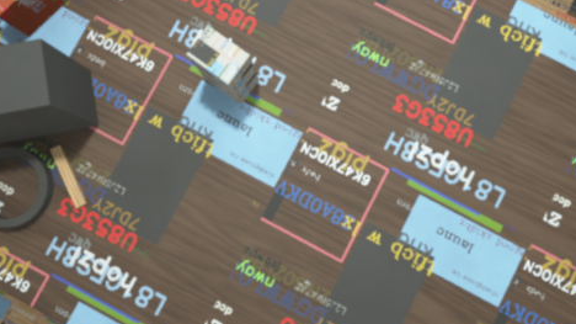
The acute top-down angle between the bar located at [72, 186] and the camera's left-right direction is 64°.
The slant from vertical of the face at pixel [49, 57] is 0°.
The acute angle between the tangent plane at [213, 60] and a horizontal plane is 0°.
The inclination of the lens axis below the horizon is 86°.
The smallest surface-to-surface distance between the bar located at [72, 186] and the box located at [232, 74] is 19.5 centimeters.
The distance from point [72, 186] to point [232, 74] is 28.0 centimeters.
